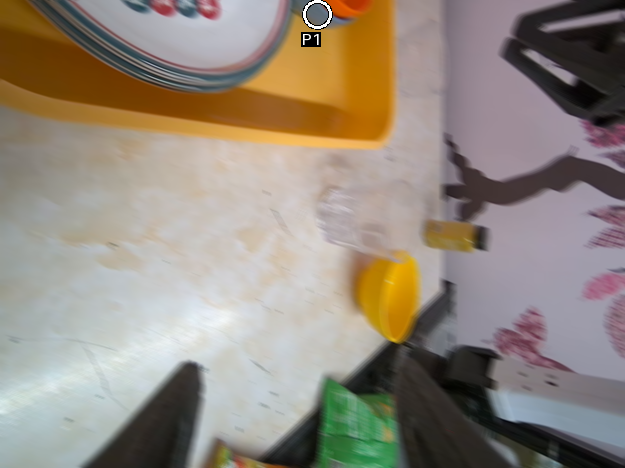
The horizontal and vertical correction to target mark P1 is 0.027 m right and 0.125 m up.
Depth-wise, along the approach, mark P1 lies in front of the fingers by 0.267 m.
